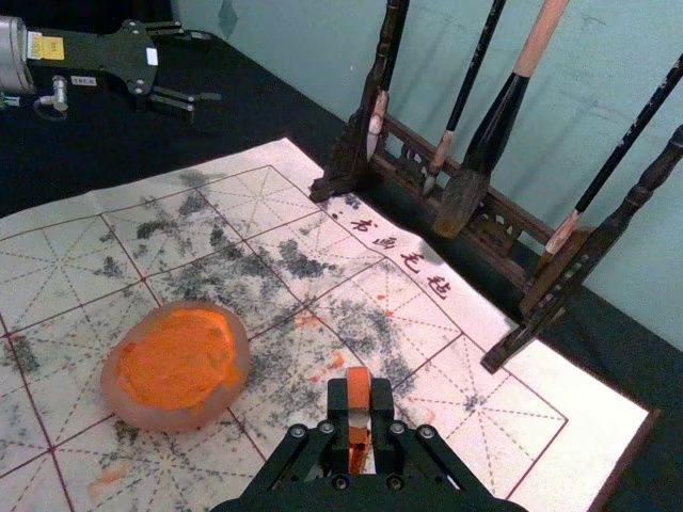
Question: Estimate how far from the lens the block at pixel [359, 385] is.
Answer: roughly 15.4 cm

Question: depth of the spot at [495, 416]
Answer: roughly 31.3 cm

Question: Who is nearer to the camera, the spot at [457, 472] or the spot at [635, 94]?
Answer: the spot at [457, 472]

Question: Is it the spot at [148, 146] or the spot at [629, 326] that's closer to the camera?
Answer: the spot at [629, 326]

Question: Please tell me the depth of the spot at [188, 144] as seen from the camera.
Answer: roughly 51.4 cm

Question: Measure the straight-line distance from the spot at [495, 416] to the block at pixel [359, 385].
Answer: roughly 20.7 cm

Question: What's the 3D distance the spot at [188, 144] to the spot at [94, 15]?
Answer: roughly 54.3 cm

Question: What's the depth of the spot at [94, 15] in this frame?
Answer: roughly 81.9 cm

